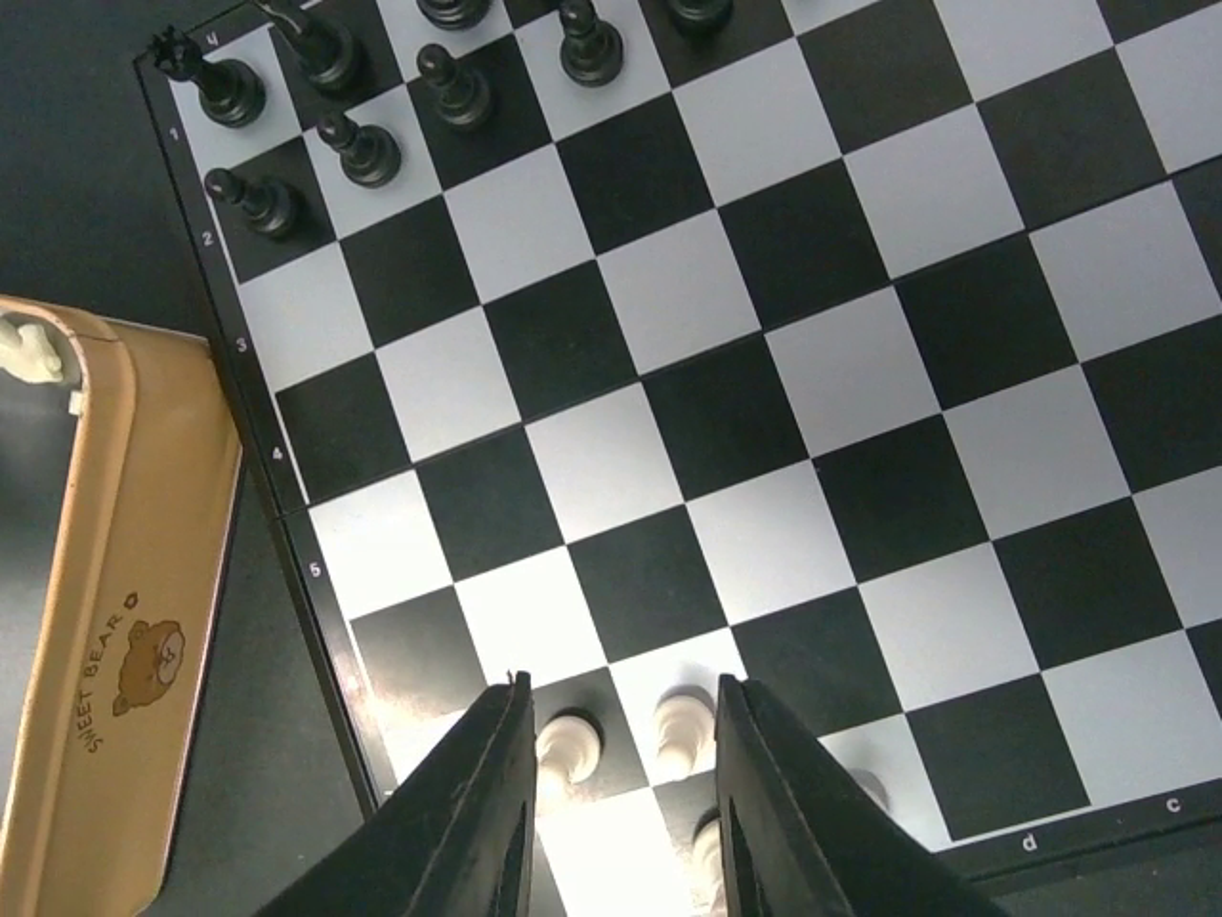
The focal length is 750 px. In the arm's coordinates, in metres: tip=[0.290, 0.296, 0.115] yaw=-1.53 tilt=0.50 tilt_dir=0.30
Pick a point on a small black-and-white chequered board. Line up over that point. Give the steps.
Small black-and-white chequered board: at (787, 358)
Where the gripper would land: (673, 608)
Gap right in the picture ≈ 0.027 m
Gap up in the picture ≈ 0.060 m
Picture right, in the arm's axes = (cos(yaw), sin(yaw)) = (cos(-1.53), sin(-1.53)) = (0.041, -0.999)
Picture up, in the arm's axes = (-sin(yaw), cos(yaw)) = (0.999, 0.041)
Move = gap right × picture right + gap up × picture up = 0.027 × (0.041, -0.999) + 0.060 × (0.999, 0.041) = (0.061, -0.025) m
Goal = tip + move = (0.290, 0.296) + (0.061, -0.025) = (0.351, 0.271) m
Distance to move = √(0.061² + (-0.025)²) = 0.066 m
Lined up before the move (within 0.02 m)? 0.066 ≥ 0.02, so no
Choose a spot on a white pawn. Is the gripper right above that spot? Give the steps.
White pawn: at (684, 725)
Where the gripper would land: (673, 608)
Gap right in the picture ≈ 0.002 m
Gap up in the picture ≈ -0.027 m
Picture right, in the arm's axes = (cos(yaw), sin(yaw)) = (cos(-1.53), sin(-1.53)) = (0.041, -0.999)
Picture up, in the arm's axes = (-sin(yaw), cos(yaw)) = (0.999, 0.041)
Move = gap right × picture right + gap up × picture up = 0.002 × (0.041, -0.999) + (-0.027) × (0.999, 0.041) = (-0.027, -0.003) m
Goal = tip + move = (0.290, 0.296) + (-0.027, -0.003) = (0.263, 0.293) m
Distance to move = √((-0.027)² + (-0.003)²) = 0.027 m
Lined up (within 0.02 m)? 0.027 ≥ 0.02, so no
